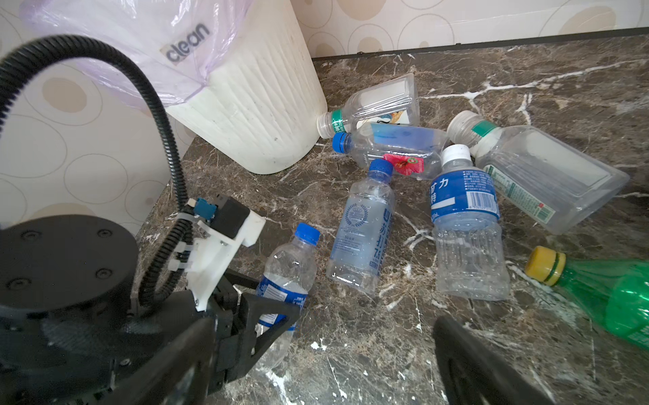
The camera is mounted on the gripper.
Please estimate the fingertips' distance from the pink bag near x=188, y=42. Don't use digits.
twenty-seven centimetres
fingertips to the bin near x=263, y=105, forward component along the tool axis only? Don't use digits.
twenty-seven centimetres
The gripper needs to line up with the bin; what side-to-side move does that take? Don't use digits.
left eight centimetres
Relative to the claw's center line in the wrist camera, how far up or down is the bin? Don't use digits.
up six centimetres
